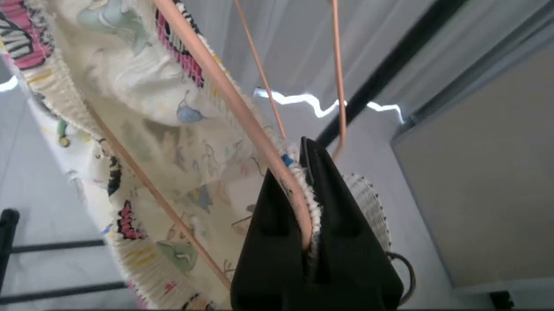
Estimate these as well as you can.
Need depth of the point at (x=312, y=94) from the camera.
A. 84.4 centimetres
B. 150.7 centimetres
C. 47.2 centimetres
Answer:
B
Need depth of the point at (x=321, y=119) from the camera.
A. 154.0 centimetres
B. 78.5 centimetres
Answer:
A
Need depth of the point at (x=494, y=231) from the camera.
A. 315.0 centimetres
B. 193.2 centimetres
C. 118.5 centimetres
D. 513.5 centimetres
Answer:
C
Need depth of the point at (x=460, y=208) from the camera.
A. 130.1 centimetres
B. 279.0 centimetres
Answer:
A
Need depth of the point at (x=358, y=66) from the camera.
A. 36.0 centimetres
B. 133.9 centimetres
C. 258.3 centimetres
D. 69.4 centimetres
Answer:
B
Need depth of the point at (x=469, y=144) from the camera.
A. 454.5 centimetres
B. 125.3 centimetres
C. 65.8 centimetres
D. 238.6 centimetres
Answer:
B
